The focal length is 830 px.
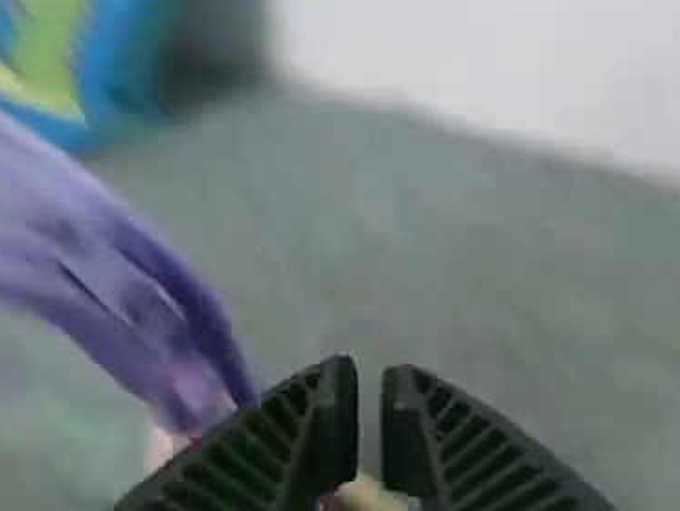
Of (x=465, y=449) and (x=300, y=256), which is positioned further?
(x=300, y=256)

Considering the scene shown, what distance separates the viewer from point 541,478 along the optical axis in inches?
3.88

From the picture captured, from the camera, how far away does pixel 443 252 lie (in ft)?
1.299

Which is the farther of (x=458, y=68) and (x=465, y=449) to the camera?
(x=458, y=68)

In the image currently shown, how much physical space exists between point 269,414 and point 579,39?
0.376 meters

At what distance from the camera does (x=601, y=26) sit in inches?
16.79

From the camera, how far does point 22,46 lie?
20.53 inches

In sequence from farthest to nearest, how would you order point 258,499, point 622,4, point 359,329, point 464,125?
point 464,125 > point 622,4 > point 359,329 > point 258,499

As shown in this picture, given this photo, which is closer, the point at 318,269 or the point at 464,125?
the point at 318,269

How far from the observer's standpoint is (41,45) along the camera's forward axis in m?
0.514

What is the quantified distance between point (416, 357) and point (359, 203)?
115 mm

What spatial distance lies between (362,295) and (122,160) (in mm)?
185

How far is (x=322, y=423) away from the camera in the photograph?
0.390 ft

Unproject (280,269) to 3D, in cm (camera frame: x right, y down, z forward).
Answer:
(-2.8, 0.6, 39.7)

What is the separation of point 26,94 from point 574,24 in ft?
1.078

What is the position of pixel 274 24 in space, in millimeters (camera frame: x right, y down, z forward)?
(-44, -157, 566)

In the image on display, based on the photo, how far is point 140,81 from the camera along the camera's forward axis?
52.7 centimetres

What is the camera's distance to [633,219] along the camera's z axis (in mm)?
405

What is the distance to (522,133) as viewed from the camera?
1.569 ft

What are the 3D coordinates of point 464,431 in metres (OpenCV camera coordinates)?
(0.017, 0.024, 0.112)

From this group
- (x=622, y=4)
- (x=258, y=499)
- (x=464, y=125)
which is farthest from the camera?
(x=464, y=125)

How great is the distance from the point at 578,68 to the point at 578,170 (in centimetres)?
5.8
